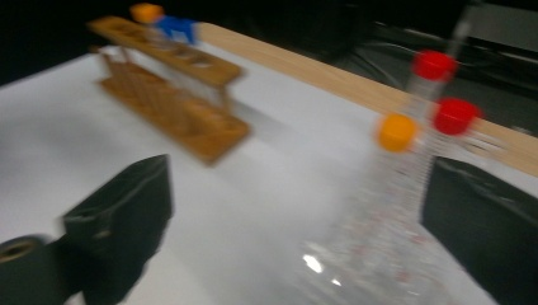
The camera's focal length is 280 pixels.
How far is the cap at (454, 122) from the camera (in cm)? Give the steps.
Actual size ~ 1.9 cm
Endpoints: (451, 134), (462, 100)
Size in pixels = sqrt((462 - 451)**2 + (134 - 100)**2) = 36 px
Depth = focal length * actual size / size in pixels = 280 * 1.9 / 36 = 14.8 cm
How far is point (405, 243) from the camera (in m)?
0.155
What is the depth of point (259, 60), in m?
0.487
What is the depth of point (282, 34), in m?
1.565
